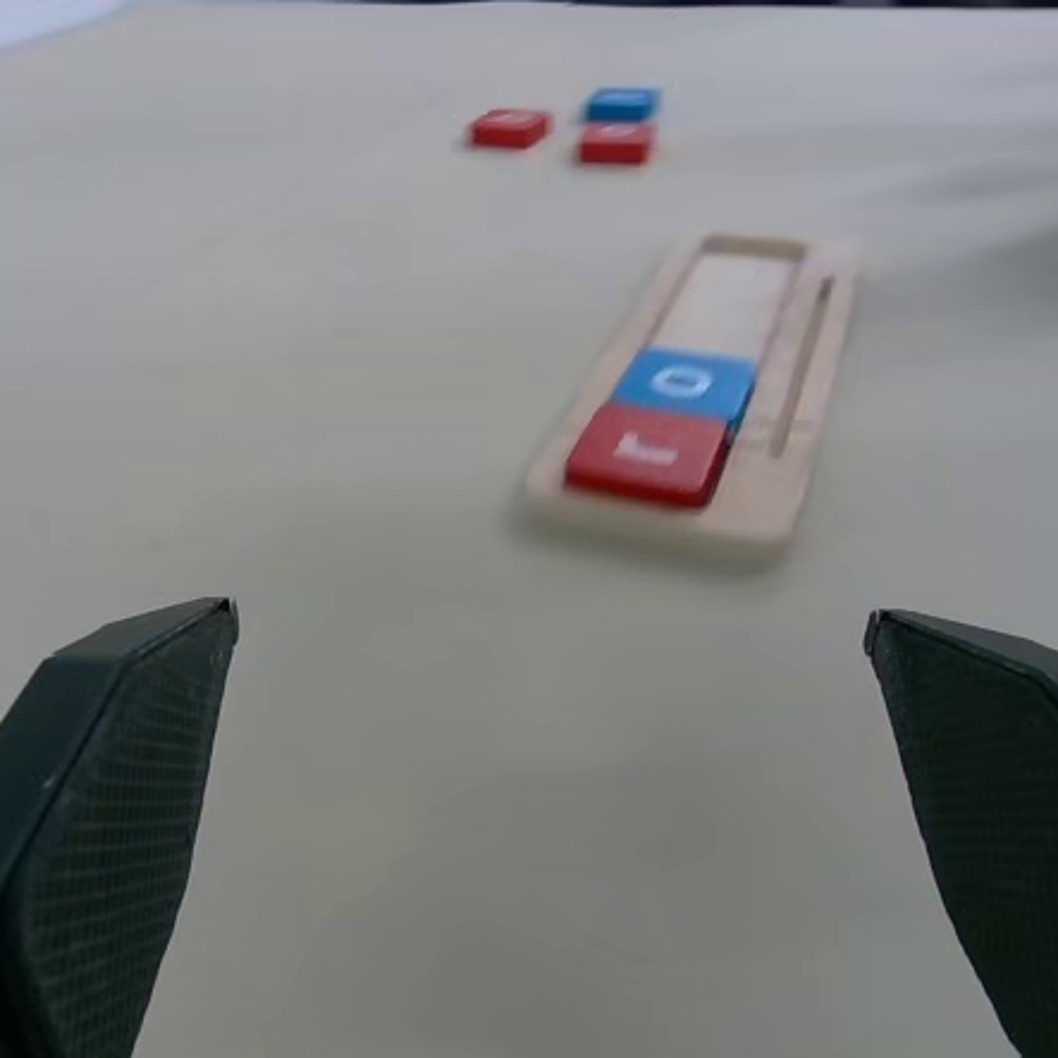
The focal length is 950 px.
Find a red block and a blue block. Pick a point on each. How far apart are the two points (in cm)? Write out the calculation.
Red block: at (648, 454), depth ~ 19.7 cm
Blue block: at (665, 380), depth ~ 22.0 cm
Difference across the image ~ 2.2 cm
Depth difference = 22.0 - 19.7 = 2.3 cm
Total distance = sqrt(difference across the image**2 + depth difference**2) = sqrt(2.2**2 + 2.3**2) = 3.2 cm
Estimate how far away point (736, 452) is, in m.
0.203
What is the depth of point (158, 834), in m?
0.077
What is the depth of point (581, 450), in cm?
19.8
